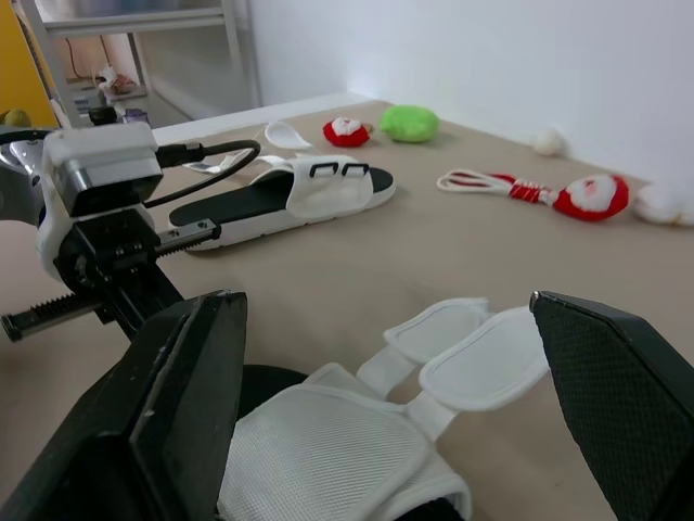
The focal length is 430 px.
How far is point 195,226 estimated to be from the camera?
0.876 feet

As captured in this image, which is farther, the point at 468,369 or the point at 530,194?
the point at 530,194

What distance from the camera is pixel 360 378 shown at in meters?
0.246

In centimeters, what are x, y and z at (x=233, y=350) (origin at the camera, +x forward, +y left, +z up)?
(8.8, 2.4, -1.8)

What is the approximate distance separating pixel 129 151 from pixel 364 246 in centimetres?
24.7

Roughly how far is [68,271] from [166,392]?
0.686ft

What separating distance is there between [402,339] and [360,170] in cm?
24.6

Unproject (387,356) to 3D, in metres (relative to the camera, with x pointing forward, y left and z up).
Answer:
(0.251, -0.024, -0.056)

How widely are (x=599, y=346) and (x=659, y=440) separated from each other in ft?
0.058

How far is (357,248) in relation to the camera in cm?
41.4

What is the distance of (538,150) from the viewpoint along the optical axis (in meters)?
0.648

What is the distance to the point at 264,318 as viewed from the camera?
1.070 feet

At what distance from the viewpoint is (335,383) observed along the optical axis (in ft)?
0.749

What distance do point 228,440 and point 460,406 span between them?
127mm

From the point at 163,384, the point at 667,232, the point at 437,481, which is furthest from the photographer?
the point at 667,232

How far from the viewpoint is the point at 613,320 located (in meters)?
0.073

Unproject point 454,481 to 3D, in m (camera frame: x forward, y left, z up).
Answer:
(0.167, -0.043, -0.087)

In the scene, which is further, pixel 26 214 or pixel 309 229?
pixel 309 229

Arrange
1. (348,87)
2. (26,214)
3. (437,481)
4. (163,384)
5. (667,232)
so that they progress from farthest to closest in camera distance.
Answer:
(348,87) > (667,232) > (26,214) > (437,481) > (163,384)

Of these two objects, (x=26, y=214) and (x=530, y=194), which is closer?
(x=26, y=214)

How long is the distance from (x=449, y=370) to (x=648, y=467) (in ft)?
0.439

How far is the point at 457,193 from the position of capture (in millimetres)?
520

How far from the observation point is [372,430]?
0.611 ft
